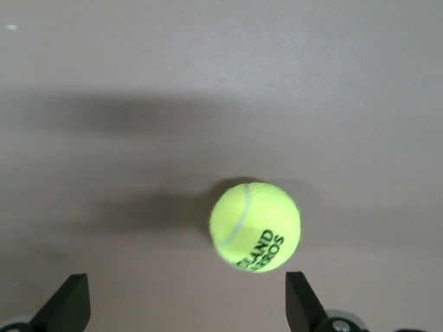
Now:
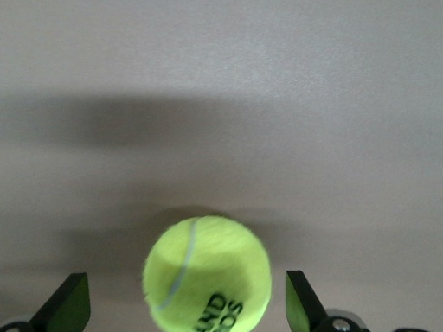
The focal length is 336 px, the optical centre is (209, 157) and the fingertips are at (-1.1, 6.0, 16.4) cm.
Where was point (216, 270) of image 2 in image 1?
[266, 216]
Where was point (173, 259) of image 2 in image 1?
[235, 209]
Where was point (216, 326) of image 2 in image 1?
[266, 252]
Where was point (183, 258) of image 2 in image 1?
[243, 208]
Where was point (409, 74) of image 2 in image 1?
[410, 76]
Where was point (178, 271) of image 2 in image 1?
[240, 217]
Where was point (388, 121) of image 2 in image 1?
[389, 115]
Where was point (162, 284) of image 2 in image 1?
[228, 226]
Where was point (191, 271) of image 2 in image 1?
[249, 217]
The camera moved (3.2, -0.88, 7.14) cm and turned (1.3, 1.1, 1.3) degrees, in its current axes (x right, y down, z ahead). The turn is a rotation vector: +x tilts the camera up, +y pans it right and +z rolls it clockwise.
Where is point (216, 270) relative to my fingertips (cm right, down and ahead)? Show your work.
Same point in image 1: (266, 216)
Lens distortion: small
With the camera's turn undone = (266, 216) rotated by (-1.3, -1.1, -1.3) degrees = (261, 222)
Shift in y = 222 - 270 = -48 px
Pixels from centre = 222 - 157 = 65 px
Depth = (focal length × move down - pixels from centre × move ahead) / shift = (336 × (-0.88) - 65 × 7.14) / (-48) = (-295.68 - 464.1) / (-48) = -759.78 / (-48) = 15.8 cm
Right of the camera = (x - centre x) × depth / focal length = (216 - 209) × 15.8 / 336 = 0.3 cm
Down from the camera = (y - centre y) × depth / focal length = (270 - 157) × 15.8 / 336 = 5.3 cm
Offset = (right, down, depth) - fingertips = (0.3, 5.3, 15.8) - (-1.1, 6.0, 16.4) = (1.4, -0.7, -0.6) cm
If I closed now, would that point be between the fingertips? yes
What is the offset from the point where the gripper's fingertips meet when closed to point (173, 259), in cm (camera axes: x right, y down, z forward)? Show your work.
Same point in image 1: (235, 209)
Lens distortion: small
With the camera's turn undone = (235, 209) rotated by (-1.3, -1.1, -1.3) degrees = (230, 216)
Shift in x = 230 - 173 = 57 px
Pixels from centre = 230 - 209 = 21 px
Depth = (focal length × move right - pixels from centre × move ahead) / shift = (336 × 3.2 - 21 × 7.14) / 57 = (1075.2 - 149.94) / 57 = 925.26 / 57 = 16.2 cm
Right of the camera = (x - centre x) × depth / focal length = (173 - 209) × 16.2 / 336 = -1.7 cm
Down from the camera = (y - centre y) × depth / focal length = (259 - 157) × 16.2 / 336 = 4.9 cm
Offset = (right, down, depth) - fingertips = (-1.7, 4.9, 16.2) - (-1.1, 6.0, 16.4) = (-0.6, -1.1, -0.2) cm
If I closed now, would that point be between the fingertips? maybe
